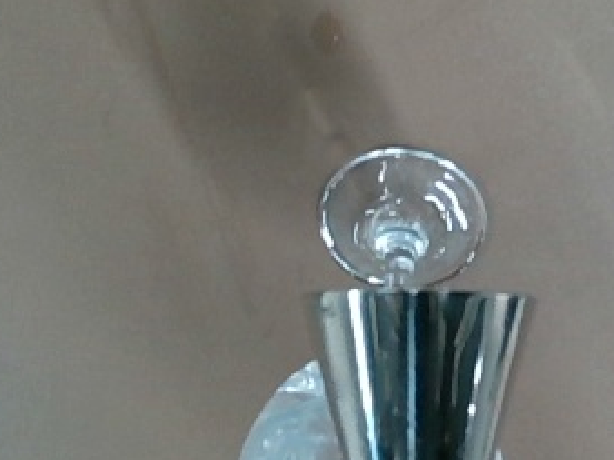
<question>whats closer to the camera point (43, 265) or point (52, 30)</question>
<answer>Point (52, 30).</answer>
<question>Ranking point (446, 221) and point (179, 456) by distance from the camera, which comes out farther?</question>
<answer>Point (179, 456).</answer>
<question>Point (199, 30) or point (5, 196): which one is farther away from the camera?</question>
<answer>Point (5, 196).</answer>
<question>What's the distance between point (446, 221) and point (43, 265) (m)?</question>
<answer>Roughly 0.178 m.</answer>
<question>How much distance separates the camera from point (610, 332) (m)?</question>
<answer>Roughly 0.377 m.</answer>
